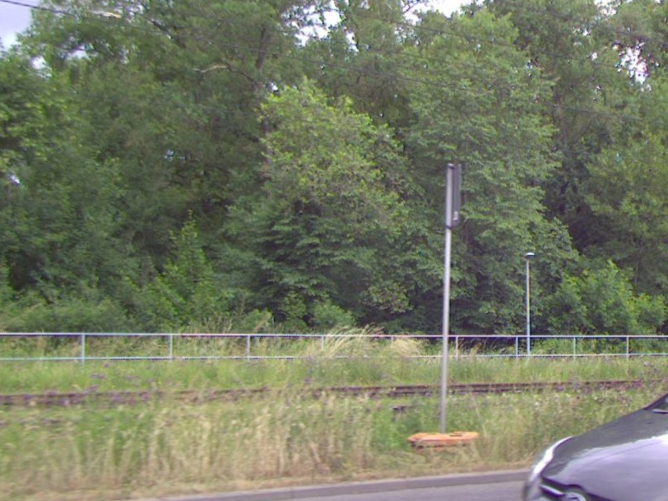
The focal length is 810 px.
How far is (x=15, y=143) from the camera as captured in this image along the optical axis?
96.2 feet

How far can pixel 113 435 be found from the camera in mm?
7439

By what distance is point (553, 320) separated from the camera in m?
30.5

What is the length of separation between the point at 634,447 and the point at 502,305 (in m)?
26.5

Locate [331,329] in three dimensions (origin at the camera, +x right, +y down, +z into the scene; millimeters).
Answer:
(0, 2494, 26716)

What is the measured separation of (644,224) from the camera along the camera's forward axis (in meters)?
35.2

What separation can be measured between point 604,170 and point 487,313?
853 cm

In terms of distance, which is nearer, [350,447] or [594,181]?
[350,447]

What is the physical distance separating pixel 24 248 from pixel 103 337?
15.0 ft

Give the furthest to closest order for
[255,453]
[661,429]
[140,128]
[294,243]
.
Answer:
[140,128], [294,243], [255,453], [661,429]

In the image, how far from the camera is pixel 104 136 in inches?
1662

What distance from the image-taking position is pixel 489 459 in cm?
765

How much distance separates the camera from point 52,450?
6986 millimetres

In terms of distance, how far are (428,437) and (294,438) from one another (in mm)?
1510

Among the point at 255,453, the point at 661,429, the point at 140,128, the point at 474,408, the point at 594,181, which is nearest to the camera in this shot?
the point at 661,429

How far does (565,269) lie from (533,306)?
494 centimetres

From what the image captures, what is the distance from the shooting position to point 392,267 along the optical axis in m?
32.6

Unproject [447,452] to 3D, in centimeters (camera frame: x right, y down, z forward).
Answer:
(115, 198, 808)

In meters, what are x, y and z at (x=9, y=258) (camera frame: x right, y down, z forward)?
(-9.46, 0.31, 26.24)

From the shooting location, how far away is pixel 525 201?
90.8 feet

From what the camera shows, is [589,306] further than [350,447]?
Yes

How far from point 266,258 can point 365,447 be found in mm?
21918

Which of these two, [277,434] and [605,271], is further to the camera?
[605,271]
